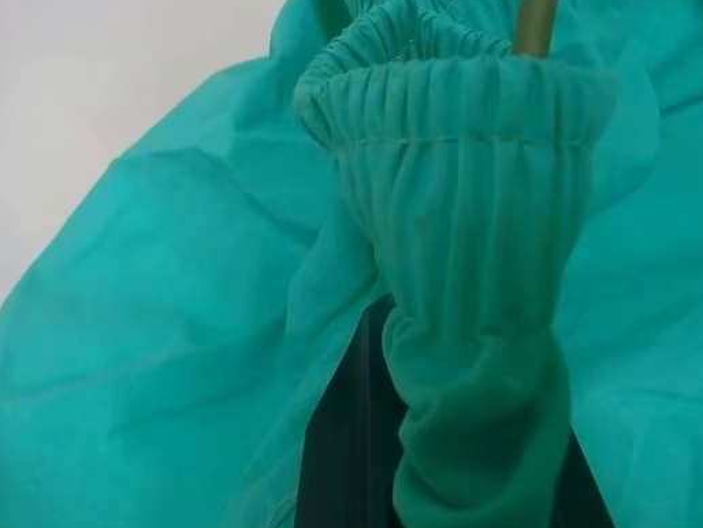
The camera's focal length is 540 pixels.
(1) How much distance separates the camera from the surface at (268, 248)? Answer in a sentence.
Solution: In camera coordinates, the surface at (268, 248) has a depth of 0.125 m.
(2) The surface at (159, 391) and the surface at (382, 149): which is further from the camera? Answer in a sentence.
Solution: Of the surface at (159, 391) and the surface at (382, 149), the more distant from the viewpoint is the surface at (159, 391).
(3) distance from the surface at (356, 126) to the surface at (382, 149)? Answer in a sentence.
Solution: Taking depth into account, the surface at (356, 126) and the surface at (382, 149) are 0.005 m apart.
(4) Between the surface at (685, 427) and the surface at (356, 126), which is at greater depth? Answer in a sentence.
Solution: Of the pair the surface at (685, 427) and the surface at (356, 126), the one farther out is the surface at (685, 427).
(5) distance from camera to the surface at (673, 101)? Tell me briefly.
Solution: The surface at (673, 101) sits 0.111 m from the camera.
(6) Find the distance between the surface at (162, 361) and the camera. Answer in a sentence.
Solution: From the viewpoint of this photo, the surface at (162, 361) is 0.124 m away.
